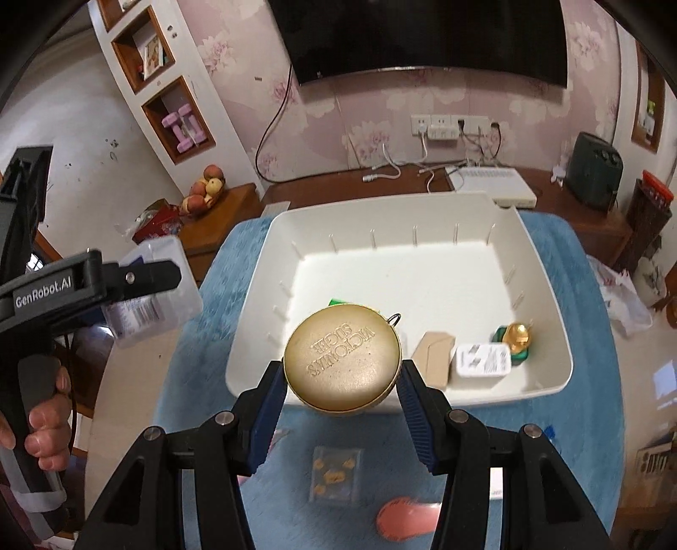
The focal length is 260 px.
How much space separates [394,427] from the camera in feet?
0.782

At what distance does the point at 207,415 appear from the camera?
0.941ft

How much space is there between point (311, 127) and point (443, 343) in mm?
1039

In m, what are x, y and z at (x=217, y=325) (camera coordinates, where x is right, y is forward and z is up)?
(-0.190, 0.365, -0.040)

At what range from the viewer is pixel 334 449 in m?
0.217

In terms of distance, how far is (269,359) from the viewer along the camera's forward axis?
0.289 metres

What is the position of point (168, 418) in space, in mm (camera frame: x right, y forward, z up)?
(-257, 294, -176)

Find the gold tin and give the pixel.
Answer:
(342, 364)

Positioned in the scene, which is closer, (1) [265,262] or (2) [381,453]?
(2) [381,453]

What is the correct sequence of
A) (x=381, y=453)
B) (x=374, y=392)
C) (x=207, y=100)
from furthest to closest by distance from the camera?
(x=207, y=100), (x=381, y=453), (x=374, y=392)

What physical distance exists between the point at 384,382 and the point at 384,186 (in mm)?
983

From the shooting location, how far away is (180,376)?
1.082 ft

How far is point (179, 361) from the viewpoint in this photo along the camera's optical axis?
346 millimetres

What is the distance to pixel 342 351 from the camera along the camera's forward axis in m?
0.106

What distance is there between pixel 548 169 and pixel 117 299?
1454 mm

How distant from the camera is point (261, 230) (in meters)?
0.464

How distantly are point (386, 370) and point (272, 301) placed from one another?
9.25 inches

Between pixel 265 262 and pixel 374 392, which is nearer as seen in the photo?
pixel 374 392
